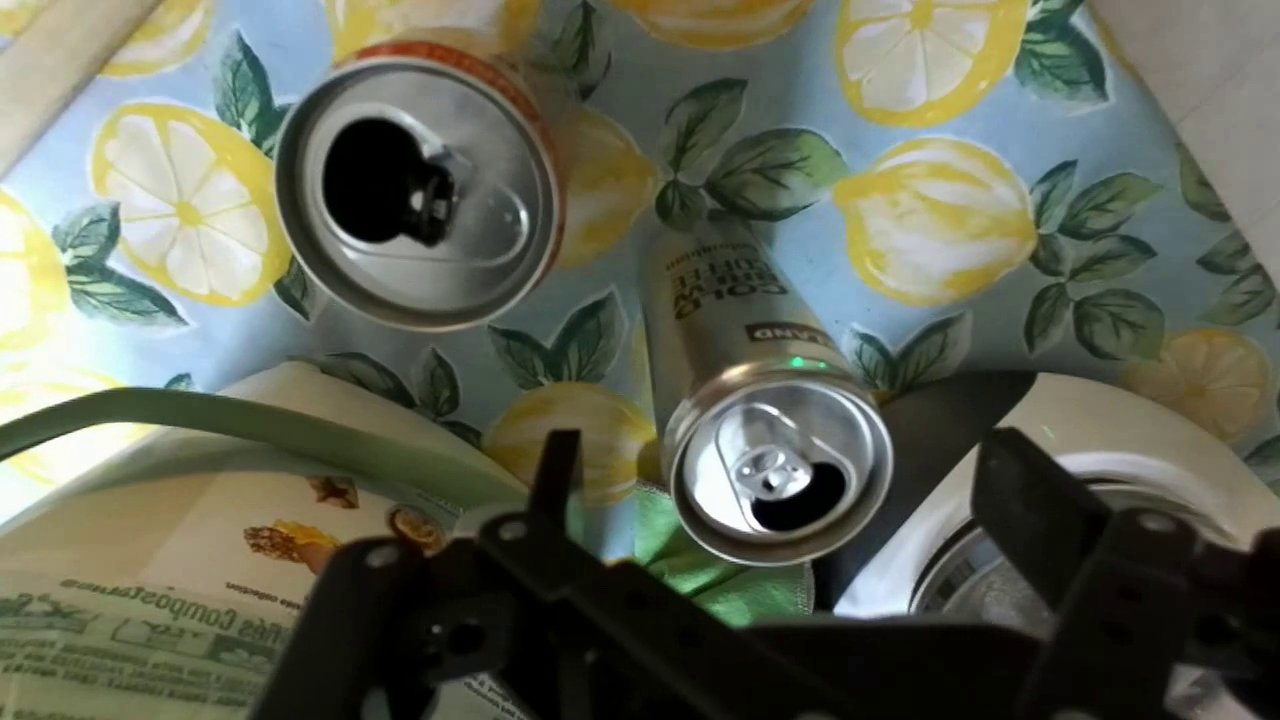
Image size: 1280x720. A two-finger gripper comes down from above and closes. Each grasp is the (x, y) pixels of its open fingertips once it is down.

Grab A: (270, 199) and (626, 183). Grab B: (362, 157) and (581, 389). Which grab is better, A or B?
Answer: A

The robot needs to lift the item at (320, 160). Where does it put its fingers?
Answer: [[304, 38], [571, 283]]

